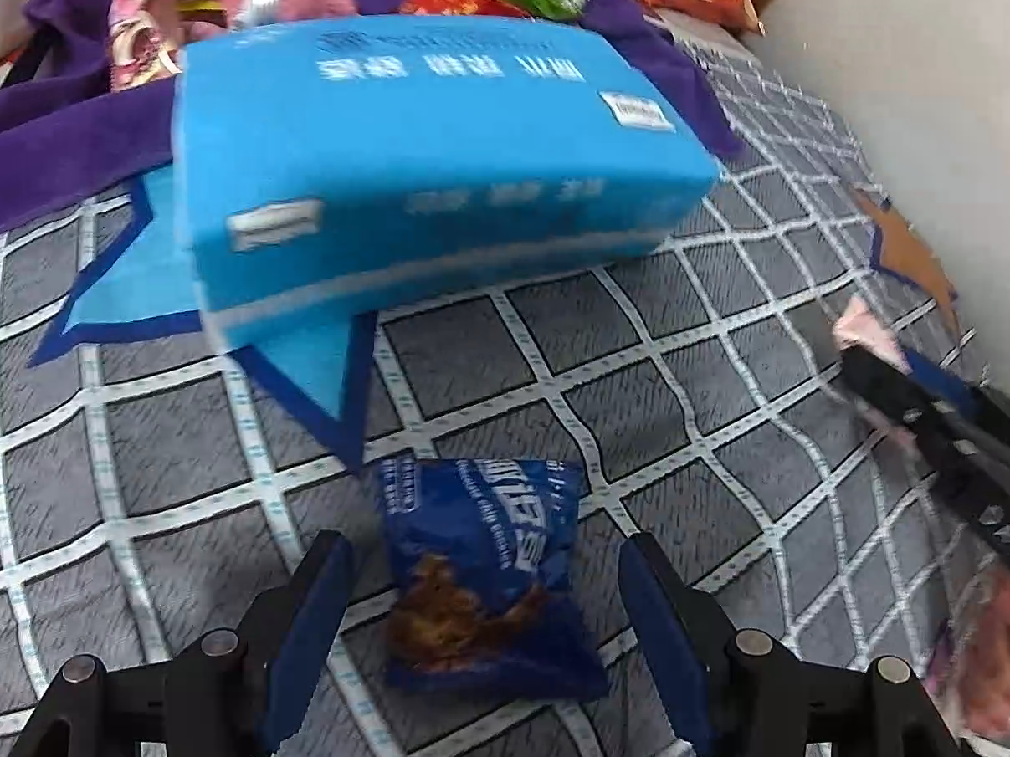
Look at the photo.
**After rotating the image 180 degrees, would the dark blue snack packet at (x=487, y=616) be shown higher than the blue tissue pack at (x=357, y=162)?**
yes

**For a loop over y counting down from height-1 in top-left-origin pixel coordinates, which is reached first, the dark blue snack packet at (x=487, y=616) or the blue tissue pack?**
the dark blue snack packet

